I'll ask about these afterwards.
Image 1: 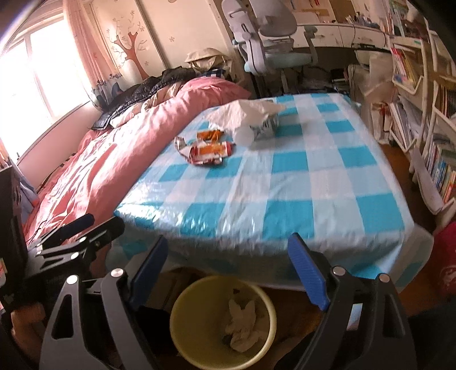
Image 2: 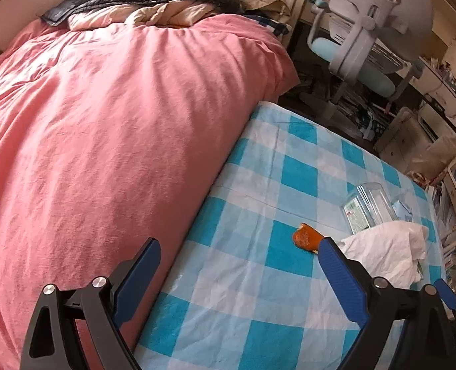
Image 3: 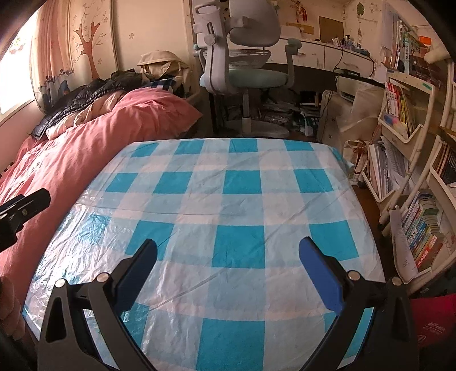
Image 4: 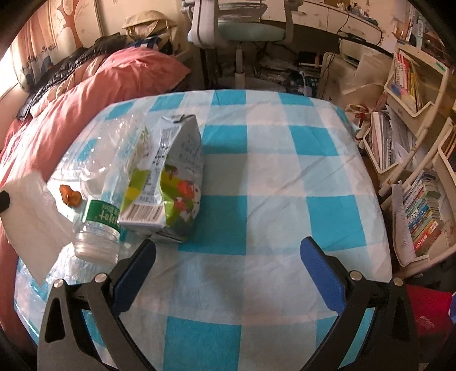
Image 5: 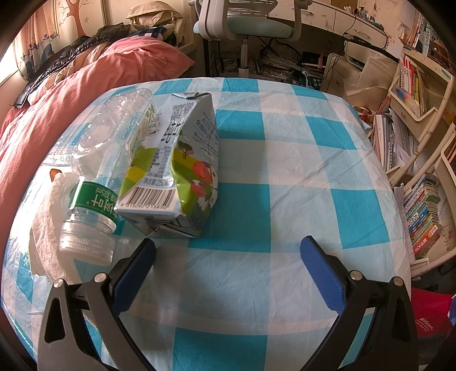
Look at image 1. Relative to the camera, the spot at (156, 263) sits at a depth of 9 centimetres.
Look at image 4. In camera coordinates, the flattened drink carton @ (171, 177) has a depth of 13 centimetres.
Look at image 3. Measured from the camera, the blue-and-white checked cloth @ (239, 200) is 24 centimetres away.
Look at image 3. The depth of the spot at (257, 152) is 32 centimetres.
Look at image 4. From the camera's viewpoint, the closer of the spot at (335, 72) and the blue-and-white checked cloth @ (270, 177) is the blue-and-white checked cloth @ (270, 177).
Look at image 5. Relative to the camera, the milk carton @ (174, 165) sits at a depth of 10 centimetres.
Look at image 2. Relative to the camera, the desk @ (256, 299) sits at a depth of 17 centimetres.
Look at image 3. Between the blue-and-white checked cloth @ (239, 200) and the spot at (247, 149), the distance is 13 centimetres.
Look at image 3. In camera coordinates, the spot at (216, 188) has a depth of 26 centimetres.
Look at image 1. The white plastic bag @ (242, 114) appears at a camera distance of 30 centimetres.
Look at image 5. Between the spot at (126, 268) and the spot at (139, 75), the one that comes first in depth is the spot at (126, 268).
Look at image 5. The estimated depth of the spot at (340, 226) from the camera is 11 centimetres.
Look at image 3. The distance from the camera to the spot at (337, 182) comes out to 24 centimetres.
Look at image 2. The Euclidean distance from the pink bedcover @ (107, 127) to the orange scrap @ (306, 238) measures 24 centimetres.
